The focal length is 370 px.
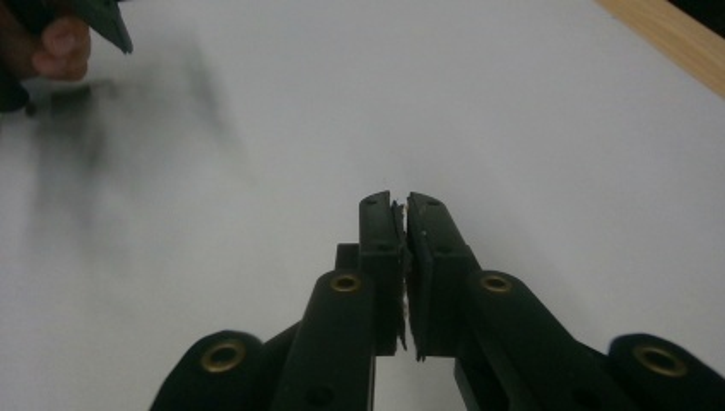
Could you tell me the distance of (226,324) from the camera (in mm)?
197

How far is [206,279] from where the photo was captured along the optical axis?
0.210 meters

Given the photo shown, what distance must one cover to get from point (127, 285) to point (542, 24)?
37.3cm

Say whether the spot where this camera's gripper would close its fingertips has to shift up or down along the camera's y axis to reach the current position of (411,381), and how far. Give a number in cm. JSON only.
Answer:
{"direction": "down", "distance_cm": 8.0}

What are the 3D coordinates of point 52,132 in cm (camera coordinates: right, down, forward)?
(-22.3, -5.2, 26.6)

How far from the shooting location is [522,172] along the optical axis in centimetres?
24.5

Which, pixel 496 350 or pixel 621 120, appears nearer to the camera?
pixel 496 350

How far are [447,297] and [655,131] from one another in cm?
27.7

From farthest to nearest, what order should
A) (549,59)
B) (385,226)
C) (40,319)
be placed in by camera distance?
(549,59), (40,319), (385,226)

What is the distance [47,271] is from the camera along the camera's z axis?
21.3cm

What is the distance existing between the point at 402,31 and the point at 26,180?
0.300 metres

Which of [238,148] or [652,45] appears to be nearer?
[238,148]

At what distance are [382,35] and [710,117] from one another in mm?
253

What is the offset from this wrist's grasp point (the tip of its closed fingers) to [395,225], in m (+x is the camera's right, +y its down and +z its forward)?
(-0.001, -0.002, -0.025)

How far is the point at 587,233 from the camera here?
0.727 ft

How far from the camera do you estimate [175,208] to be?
9.19 inches

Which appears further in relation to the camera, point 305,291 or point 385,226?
point 305,291

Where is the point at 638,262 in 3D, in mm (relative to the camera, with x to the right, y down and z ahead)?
(159, 33, 212)

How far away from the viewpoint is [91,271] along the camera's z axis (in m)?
0.213

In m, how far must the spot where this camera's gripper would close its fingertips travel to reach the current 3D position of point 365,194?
0.126

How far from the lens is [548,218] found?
227mm

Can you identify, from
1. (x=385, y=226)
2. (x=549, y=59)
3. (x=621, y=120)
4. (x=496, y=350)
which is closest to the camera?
(x=496, y=350)

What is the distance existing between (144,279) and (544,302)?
8.80 inches

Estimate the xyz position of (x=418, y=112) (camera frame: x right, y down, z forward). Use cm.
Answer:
(4.1, -6.8, 27.3)

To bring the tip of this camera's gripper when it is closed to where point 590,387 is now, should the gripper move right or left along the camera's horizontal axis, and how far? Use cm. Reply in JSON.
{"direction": "right", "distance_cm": 2.1}

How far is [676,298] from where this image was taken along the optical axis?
0.201m

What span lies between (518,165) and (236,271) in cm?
19.1
